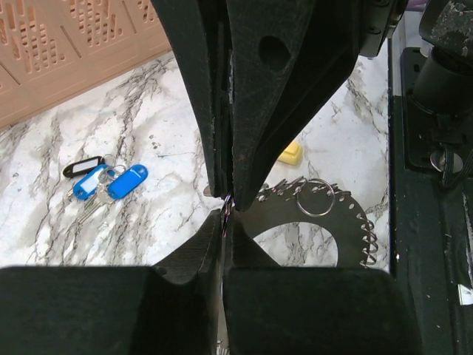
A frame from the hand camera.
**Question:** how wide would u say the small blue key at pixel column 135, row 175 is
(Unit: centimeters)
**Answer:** Around 2.2 cm across.

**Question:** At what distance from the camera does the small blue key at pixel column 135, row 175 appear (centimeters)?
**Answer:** Maybe 31.8 cm.

